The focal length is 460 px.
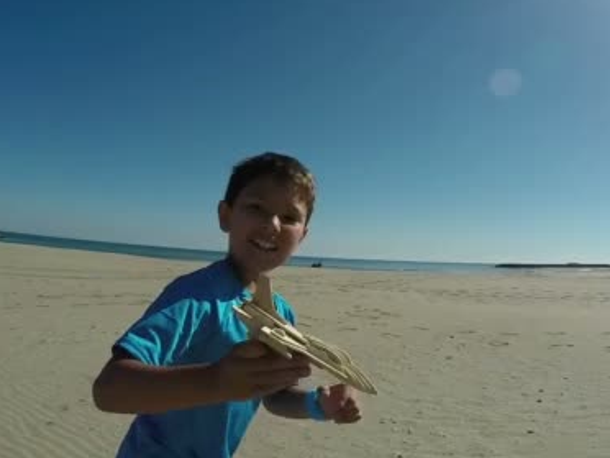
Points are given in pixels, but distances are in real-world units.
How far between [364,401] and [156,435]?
15.7 feet

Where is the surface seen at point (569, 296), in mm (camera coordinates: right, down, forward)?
(11072, 2827, 18033)

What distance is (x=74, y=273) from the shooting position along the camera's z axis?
23.0 m

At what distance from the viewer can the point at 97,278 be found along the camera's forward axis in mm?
21498

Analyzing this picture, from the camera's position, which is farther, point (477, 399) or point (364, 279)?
point (364, 279)

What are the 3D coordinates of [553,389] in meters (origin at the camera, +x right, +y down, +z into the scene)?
(3.53, 2.28, 6.17)

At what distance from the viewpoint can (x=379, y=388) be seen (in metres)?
6.70

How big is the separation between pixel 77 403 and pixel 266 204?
5.63m

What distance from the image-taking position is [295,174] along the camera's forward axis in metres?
1.87

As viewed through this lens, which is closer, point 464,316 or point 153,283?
point 464,316

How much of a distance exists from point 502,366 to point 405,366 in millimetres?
1631

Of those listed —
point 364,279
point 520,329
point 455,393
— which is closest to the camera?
point 455,393

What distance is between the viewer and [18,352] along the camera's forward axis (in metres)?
8.45

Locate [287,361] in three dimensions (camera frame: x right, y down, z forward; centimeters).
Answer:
(-3, 30, 105)

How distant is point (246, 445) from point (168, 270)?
25.1m

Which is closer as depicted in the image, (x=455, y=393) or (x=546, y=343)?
(x=455, y=393)

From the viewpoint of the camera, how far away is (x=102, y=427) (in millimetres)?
5424

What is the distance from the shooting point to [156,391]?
1163mm

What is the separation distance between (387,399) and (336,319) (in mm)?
6201

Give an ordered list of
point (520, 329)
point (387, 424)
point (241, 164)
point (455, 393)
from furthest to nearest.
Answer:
1. point (520, 329)
2. point (455, 393)
3. point (387, 424)
4. point (241, 164)

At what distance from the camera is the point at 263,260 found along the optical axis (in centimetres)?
179

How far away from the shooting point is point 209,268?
1.65 metres

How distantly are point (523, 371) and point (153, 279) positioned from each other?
18.2 m
